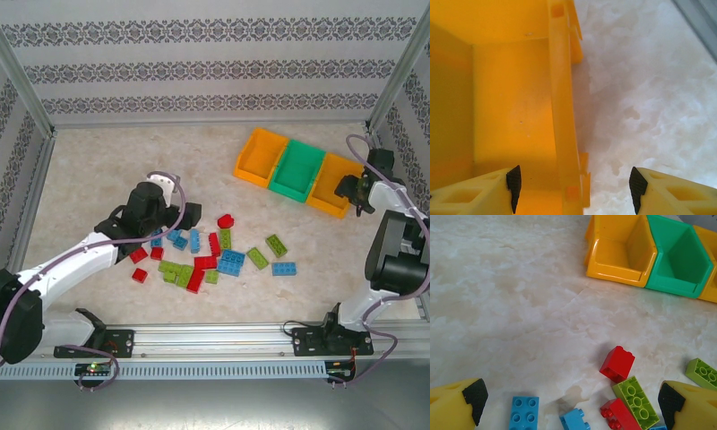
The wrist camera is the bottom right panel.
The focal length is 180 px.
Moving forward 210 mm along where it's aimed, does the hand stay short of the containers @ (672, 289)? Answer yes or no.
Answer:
Yes
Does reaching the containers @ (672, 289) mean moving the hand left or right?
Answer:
Right, that's it.
